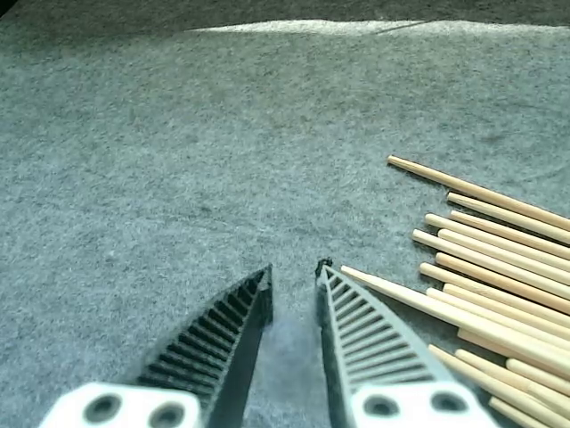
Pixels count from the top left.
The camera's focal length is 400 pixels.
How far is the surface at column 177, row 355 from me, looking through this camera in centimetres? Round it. 9cm
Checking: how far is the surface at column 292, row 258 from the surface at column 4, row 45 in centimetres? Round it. 40cm
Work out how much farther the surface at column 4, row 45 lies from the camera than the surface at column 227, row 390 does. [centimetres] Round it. 32cm
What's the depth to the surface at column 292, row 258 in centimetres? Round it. 21cm
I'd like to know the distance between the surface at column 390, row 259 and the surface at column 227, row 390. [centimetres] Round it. 13cm
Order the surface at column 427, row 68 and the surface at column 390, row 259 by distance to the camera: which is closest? the surface at column 390, row 259
